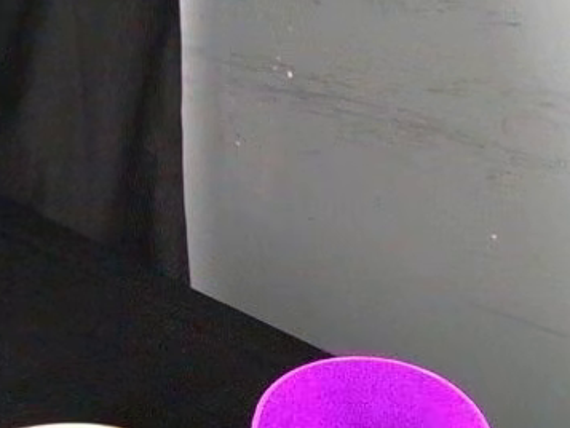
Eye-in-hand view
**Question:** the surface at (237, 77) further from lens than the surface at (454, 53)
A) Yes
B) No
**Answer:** A

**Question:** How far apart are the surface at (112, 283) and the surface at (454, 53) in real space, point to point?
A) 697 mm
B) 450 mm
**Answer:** B

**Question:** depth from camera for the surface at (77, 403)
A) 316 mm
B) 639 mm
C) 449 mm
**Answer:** C

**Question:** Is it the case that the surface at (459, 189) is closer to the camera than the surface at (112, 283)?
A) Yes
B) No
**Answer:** B

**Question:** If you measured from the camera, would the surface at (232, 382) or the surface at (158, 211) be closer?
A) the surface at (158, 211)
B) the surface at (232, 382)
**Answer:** B

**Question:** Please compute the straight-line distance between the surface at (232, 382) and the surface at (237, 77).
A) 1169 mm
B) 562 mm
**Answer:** B

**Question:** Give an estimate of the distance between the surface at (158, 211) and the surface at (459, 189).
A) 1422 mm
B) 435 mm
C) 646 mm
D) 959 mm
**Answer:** B

